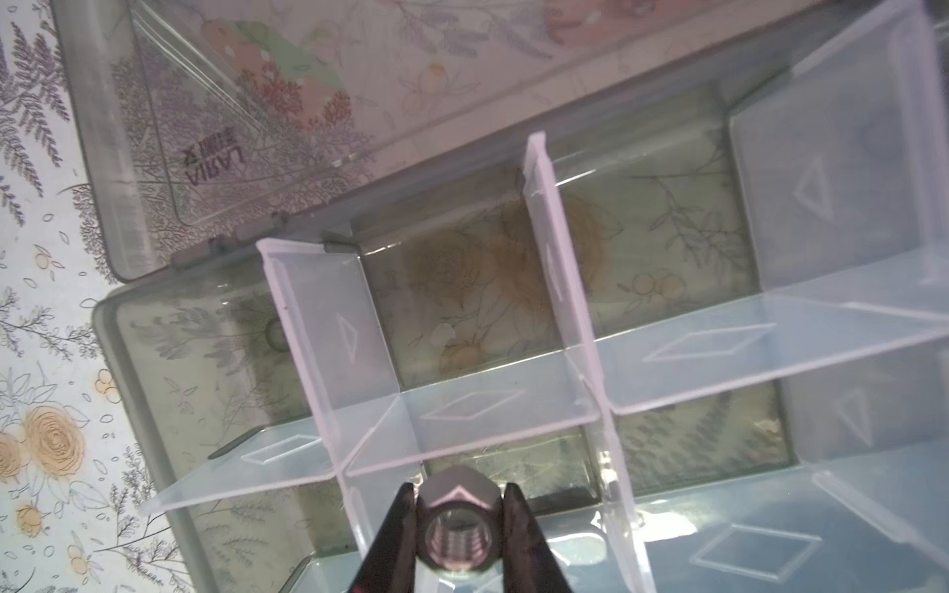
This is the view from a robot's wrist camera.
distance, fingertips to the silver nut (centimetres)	1.2
